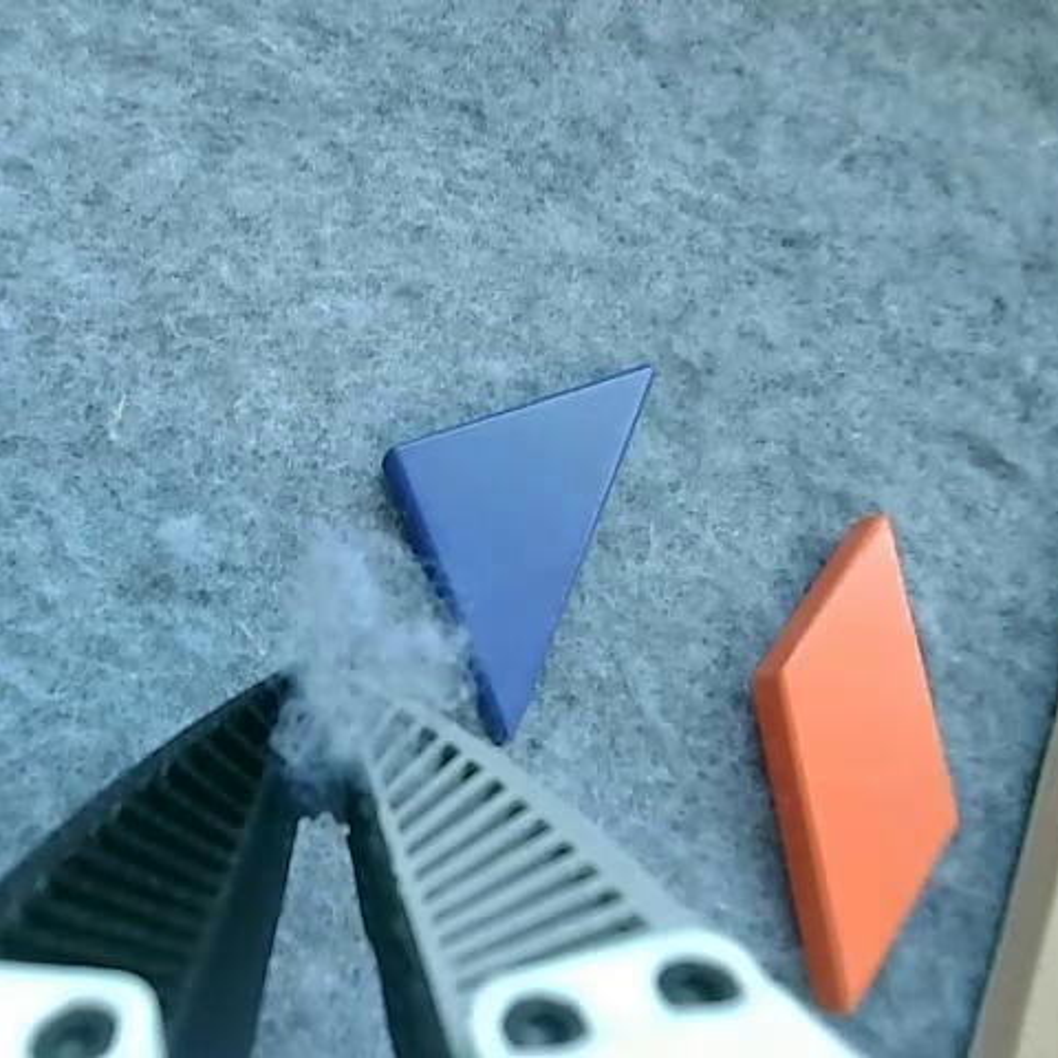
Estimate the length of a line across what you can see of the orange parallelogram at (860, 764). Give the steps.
Actual size ≈ 2.7 cm
Endpoints: (767, 783), (945, 748)
Size in the image = √((945 − 767)² + (783 − 748)²) = 181 px
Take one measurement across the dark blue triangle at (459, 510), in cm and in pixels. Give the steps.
Actual size ≈ 3.1 cm
Endpoints: (386, 483), (584, 558)
Size in the image = √((584 − 386)² + (558 − 483)²) = 212 px
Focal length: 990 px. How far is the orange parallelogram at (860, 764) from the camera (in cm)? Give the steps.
Distance = focal length × actual size / size in the image = 990 × 2.7 / 181 = 14.8 cm
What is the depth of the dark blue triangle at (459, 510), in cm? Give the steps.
Distance = focal length × actual size / size in the image = 990 × 3.1 / 212 = 14.5 cm
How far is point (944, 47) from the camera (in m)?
0.19
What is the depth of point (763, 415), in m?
0.16
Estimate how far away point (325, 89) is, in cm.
16.8
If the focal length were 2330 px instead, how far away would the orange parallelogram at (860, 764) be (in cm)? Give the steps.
Distance = focal length × actual size / size in the image = 2330 × 2.7 / 181 = 34.8 cm
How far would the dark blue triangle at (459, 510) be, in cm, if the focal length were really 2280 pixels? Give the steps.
Distance = focal length × actual size / size in the image = 2280 × 3.1 / 212 = 33.3 cm
